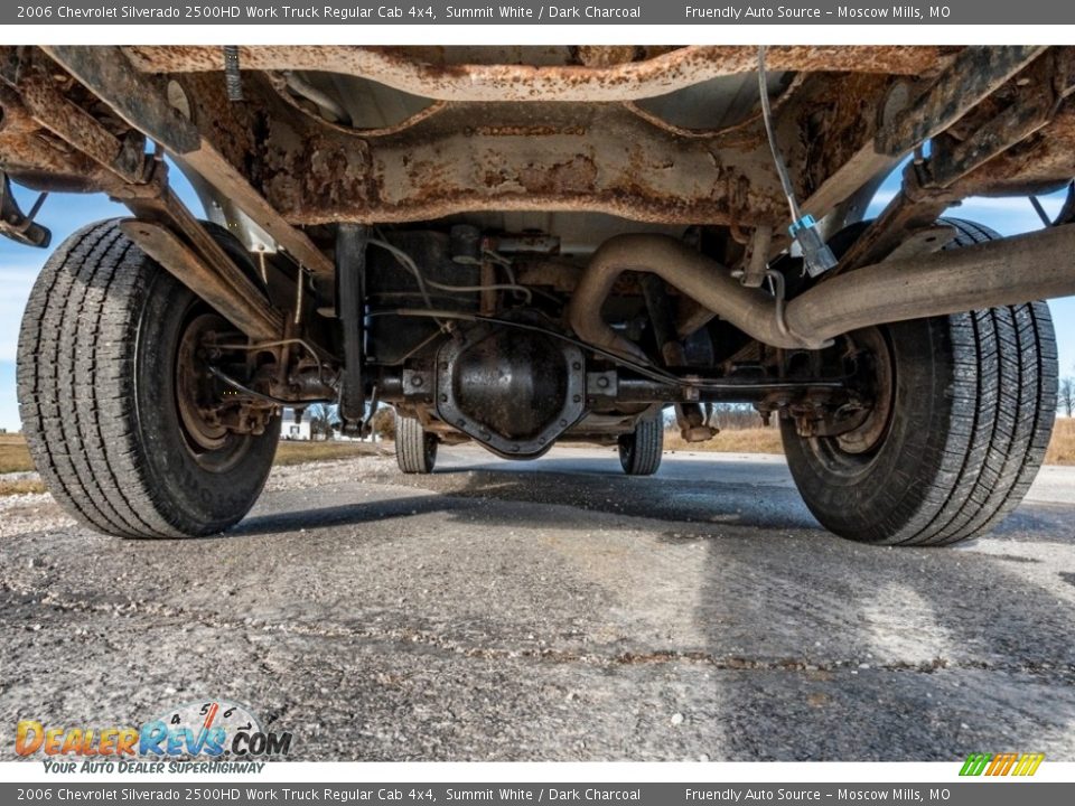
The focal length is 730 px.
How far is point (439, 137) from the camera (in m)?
1.432
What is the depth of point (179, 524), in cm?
165.0
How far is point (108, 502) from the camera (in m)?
1.590
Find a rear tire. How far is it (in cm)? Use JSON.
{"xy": [942, 428], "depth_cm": 156.5}
